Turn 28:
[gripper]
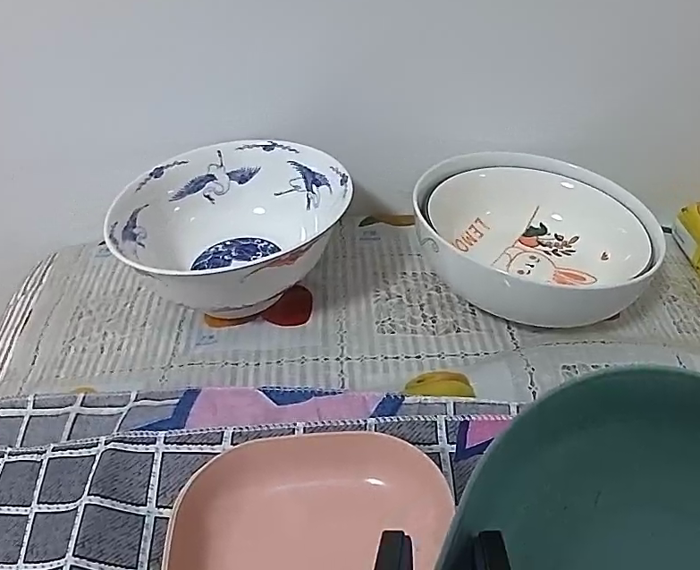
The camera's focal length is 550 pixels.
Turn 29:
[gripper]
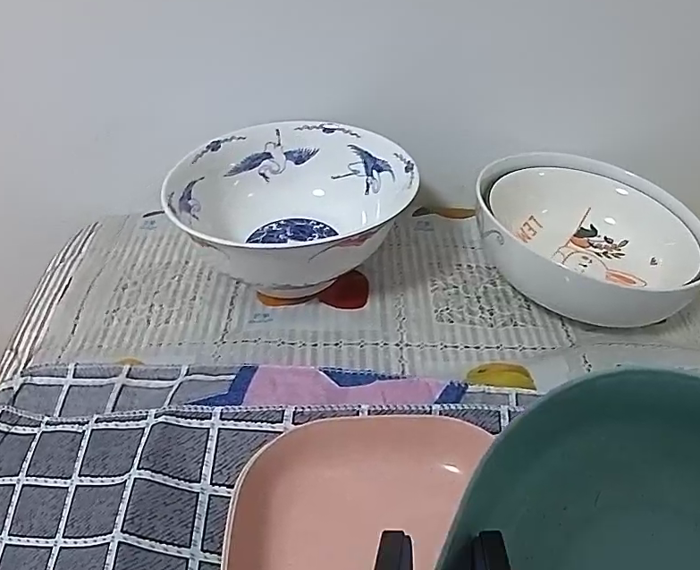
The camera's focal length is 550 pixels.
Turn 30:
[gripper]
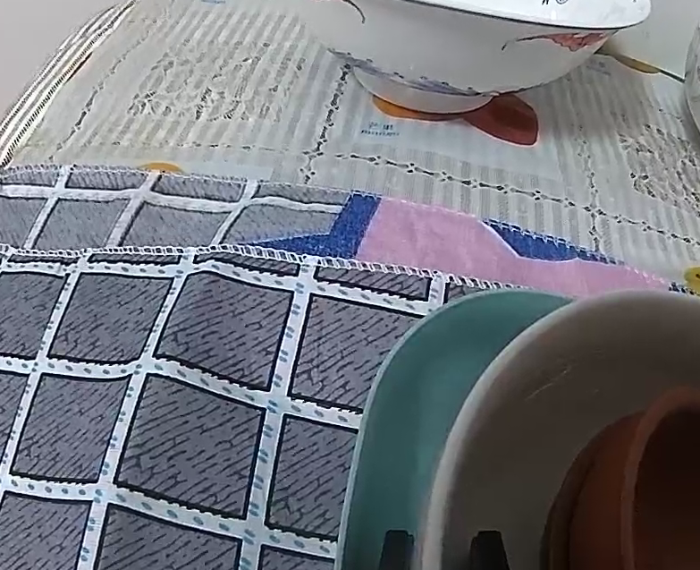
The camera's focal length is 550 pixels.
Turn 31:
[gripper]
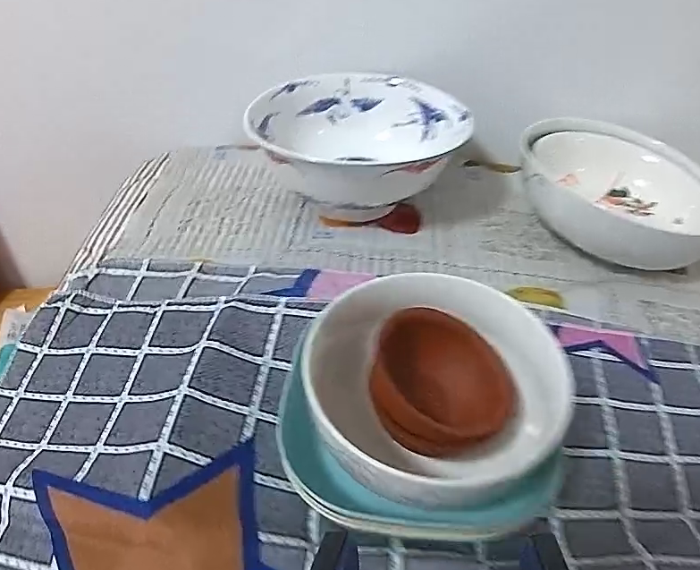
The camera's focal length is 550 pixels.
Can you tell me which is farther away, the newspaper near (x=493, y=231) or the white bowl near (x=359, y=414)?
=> newspaper
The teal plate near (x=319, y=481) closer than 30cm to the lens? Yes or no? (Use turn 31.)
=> Yes
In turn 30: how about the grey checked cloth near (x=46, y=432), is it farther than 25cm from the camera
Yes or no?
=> No
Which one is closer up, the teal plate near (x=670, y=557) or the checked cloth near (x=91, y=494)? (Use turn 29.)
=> teal plate
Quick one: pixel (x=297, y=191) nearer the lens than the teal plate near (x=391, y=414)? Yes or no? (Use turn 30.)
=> No
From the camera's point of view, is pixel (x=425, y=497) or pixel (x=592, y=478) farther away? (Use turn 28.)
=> pixel (x=425, y=497)
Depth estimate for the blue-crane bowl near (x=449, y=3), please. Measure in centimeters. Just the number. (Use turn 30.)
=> 16.7
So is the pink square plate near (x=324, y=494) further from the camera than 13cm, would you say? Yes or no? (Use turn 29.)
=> Yes
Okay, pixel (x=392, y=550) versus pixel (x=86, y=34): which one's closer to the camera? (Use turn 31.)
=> pixel (x=392, y=550)
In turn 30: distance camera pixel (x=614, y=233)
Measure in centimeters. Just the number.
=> 22.1
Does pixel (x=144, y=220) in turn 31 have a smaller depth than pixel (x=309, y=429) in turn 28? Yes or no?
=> No
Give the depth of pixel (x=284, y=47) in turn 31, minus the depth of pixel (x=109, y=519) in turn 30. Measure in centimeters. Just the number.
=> 37.5
